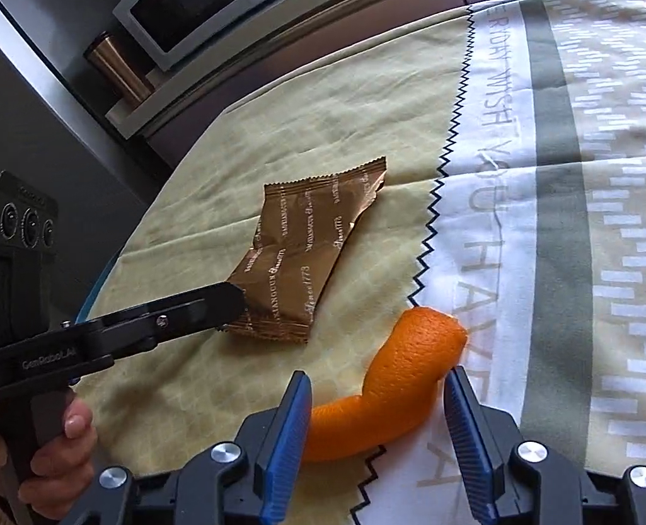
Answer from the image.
Report the point-to-point distance between the point at (539, 321) and the point at (433, 62). Measure in metres. Tell me briefly. Around 0.245 meters.
Does the point at (539, 321) sit beyond the 0.3 meters mark from the camera? (yes/no) No
In this photo, does the point at (560, 449) lie less than 0.2 meters from the point the shot was taken from? (yes/no) Yes
0.2 meters: is the point at (380, 367) farther than that from the camera? (yes/no) No
